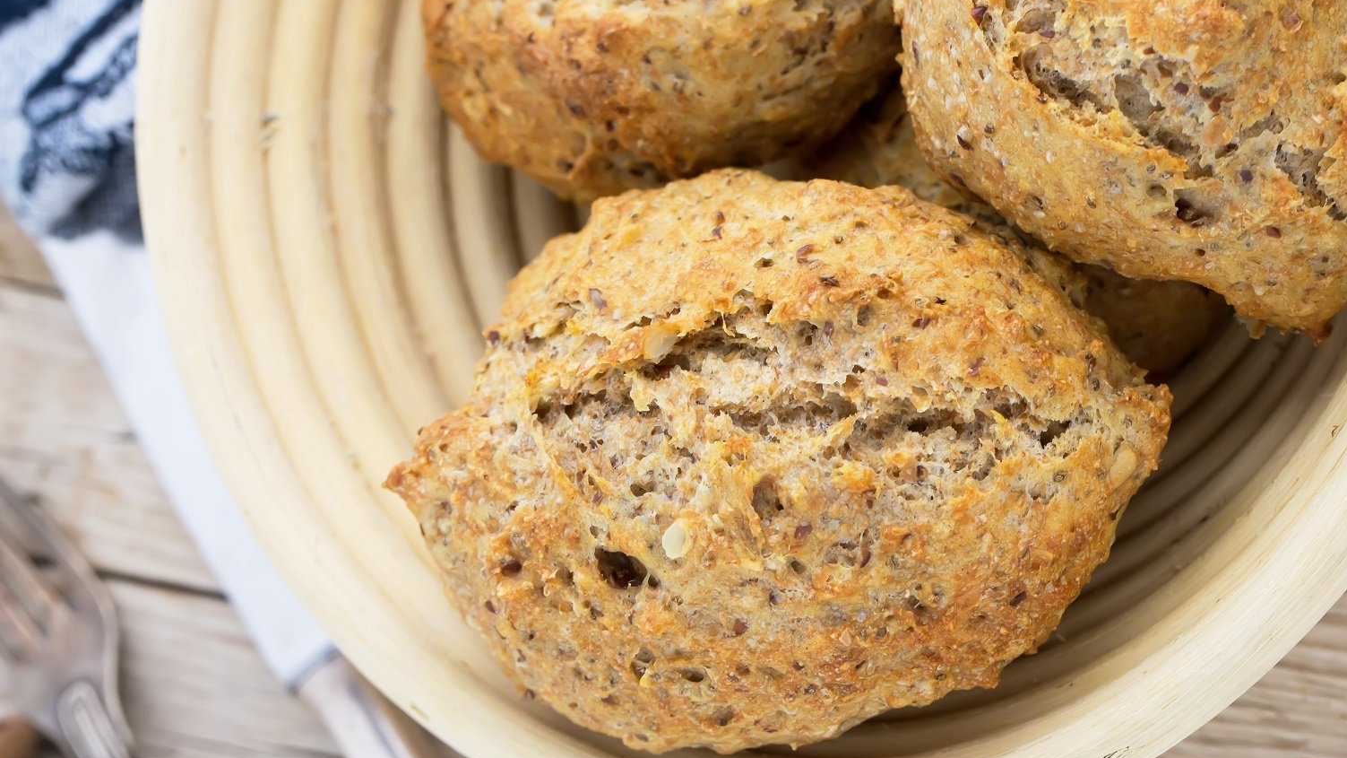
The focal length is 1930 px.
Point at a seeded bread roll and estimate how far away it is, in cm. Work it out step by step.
Location: (774, 461)
Opposite edges: (419, 519), (1169, 403)
Size in pixels = √((1169 − 419)² + (519 − 403)²) = 759 px
Physical size ≈ 11.5 cm
Distance from the camera = focal length × physical size ÷ size in pixels = 1930 × 11.5 ÷ 759 = 29.2 cm
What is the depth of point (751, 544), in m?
0.285
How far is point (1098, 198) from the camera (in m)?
0.288
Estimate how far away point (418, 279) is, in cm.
37.5
